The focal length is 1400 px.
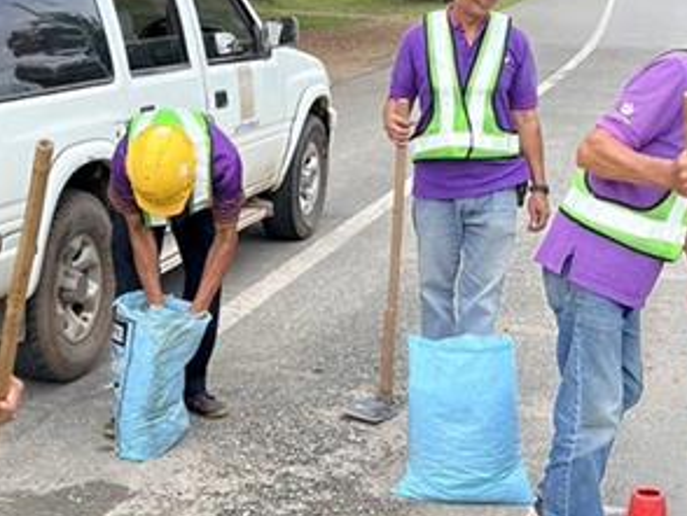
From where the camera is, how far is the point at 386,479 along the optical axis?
5.11 m

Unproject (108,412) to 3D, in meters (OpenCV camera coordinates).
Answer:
(-0.95, 0.63, 5.65)

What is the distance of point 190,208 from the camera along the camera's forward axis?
209 inches

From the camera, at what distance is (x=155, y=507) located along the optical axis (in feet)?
15.5

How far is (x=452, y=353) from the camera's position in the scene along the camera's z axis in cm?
477

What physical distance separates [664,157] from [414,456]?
4.82 feet

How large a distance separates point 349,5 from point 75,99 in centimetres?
3135

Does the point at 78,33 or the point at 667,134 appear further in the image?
the point at 78,33

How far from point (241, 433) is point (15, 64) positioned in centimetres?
171

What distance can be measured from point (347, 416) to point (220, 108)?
2153 millimetres

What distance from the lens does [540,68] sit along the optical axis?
21792 millimetres

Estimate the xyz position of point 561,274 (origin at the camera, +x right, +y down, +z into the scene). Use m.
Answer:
(0.64, 0.05, 4.22)

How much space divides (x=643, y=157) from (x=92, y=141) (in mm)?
2655

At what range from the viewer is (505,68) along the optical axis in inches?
205

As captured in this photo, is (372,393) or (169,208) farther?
(372,393)

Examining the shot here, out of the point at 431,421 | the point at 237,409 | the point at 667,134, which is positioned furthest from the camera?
the point at 237,409

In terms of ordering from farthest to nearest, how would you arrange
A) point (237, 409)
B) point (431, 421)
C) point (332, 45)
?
1. point (332, 45)
2. point (237, 409)
3. point (431, 421)

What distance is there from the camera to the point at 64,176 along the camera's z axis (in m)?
5.63

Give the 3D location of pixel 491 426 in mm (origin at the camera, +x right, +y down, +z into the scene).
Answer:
(495, 567, 4827)

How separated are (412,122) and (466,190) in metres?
0.34

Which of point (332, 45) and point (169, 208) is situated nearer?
point (169, 208)

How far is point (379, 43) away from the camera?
1004 inches

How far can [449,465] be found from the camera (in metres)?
4.87
